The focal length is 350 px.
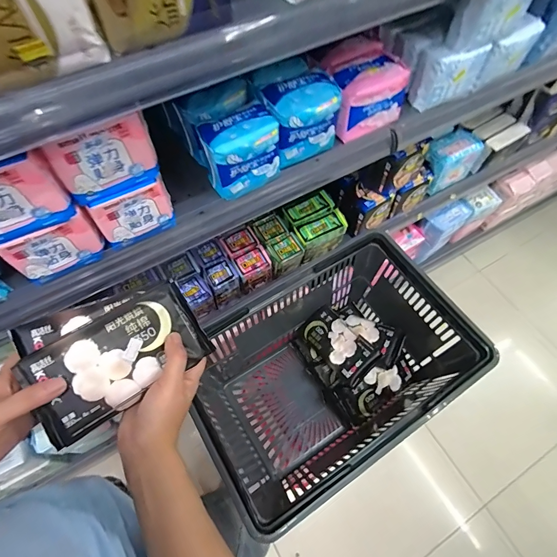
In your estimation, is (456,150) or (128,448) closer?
(128,448)

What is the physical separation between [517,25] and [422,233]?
590 millimetres

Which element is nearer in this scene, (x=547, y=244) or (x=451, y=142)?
(x=451, y=142)

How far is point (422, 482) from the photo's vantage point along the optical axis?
1.071 m

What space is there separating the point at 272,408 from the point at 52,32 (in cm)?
69.7

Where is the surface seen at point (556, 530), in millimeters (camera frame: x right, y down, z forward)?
(837, 758, 1041)

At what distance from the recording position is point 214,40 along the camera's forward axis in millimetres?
333

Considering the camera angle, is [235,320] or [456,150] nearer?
[235,320]

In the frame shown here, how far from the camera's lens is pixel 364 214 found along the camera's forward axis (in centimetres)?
80.2

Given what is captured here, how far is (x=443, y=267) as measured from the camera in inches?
57.54

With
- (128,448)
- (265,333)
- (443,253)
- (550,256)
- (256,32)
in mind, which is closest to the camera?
(128,448)

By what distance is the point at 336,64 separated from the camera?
554mm

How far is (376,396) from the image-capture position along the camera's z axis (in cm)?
69.7

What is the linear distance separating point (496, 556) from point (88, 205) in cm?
146.8

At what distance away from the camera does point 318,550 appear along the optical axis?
1002 mm

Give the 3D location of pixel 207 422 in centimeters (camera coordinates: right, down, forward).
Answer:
(-10.8, 21.9, 52.5)

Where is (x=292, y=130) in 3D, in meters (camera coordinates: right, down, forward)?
(0.020, -0.214, 0.498)

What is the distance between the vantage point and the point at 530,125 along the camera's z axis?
0.930 metres

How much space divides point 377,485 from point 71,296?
1072 mm

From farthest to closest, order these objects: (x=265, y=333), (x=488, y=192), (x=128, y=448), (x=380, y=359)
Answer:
(x=488, y=192), (x=265, y=333), (x=380, y=359), (x=128, y=448)

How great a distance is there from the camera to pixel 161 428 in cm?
32.2

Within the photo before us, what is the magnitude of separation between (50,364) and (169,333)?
109 mm

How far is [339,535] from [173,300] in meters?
1.027
